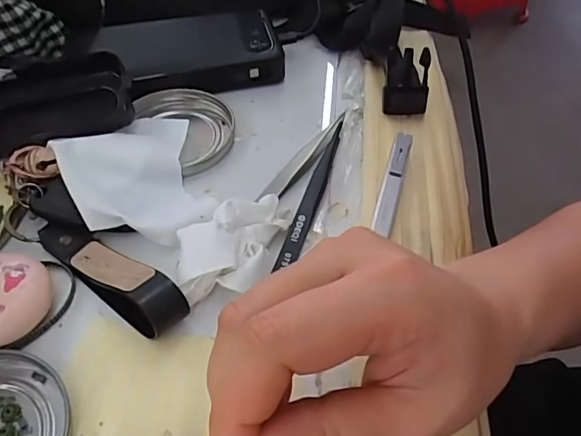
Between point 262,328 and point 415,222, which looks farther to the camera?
point 415,222

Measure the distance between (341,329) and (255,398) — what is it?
0.094 ft

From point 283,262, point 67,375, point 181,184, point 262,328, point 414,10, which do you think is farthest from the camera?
point 414,10

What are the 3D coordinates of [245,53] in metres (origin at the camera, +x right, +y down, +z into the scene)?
(-0.032, -0.118, 0.351)

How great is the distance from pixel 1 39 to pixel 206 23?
14.3 cm

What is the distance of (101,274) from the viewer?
0.815ft

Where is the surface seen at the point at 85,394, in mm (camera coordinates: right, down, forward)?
(-94, 81, 224)

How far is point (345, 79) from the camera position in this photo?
37.8cm

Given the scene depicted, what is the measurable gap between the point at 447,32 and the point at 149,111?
0.27 meters

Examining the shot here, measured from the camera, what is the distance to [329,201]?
29.6 cm

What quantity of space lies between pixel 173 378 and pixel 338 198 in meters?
0.14

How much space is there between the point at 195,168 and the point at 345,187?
95 mm

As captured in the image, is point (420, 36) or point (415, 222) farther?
point (420, 36)

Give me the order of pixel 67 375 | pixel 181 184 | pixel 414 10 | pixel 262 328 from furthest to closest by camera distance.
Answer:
pixel 414 10 > pixel 181 184 > pixel 67 375 > pixel 262 328

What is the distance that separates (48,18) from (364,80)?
234mm

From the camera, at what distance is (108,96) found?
0.33 meters

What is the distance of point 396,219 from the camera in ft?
0.90

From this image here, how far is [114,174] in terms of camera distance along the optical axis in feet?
0.95

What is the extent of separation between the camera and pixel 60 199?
27.0 centimetres

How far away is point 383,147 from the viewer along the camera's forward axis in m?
0.31

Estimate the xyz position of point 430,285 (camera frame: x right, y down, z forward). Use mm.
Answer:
(41, 20, 143)

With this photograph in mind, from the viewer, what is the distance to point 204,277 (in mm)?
240

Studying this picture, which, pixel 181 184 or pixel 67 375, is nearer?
pixel 67 375
